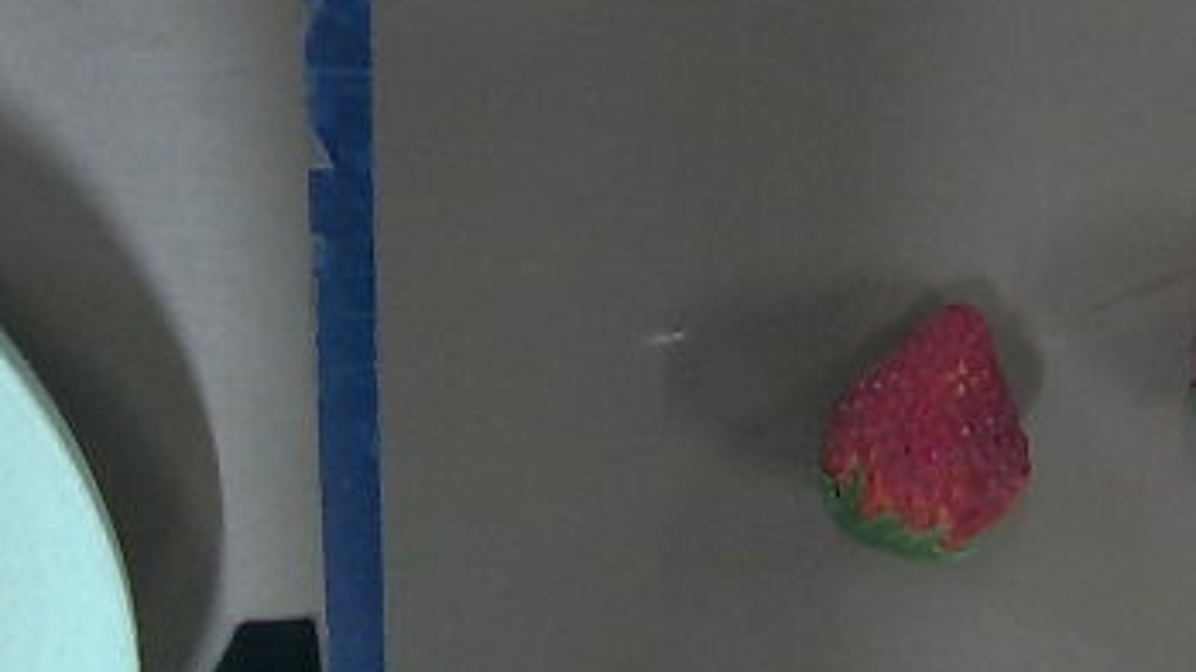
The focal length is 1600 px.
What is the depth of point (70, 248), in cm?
24.2
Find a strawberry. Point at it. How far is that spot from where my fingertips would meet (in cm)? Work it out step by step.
Where the fingertips would meet: pixel (799, 662), depth ≈ 15.9 cm
Strawberry: pixel (926, 450), depth ≈ 23.5 cm
Ahead = object depth − fingertip depth = 23.5 − 15.9 = 7.6 cm
Right of the fingertips ≈ 2.4 cm
Down from the fingertips ≈ -1.3 cm
Total distance = √(ahead² + right² + down²) = √(7.6² + 2.4² + (-1.3)²) = 8.1 cm
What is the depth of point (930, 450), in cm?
23.5
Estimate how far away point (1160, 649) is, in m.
0.283
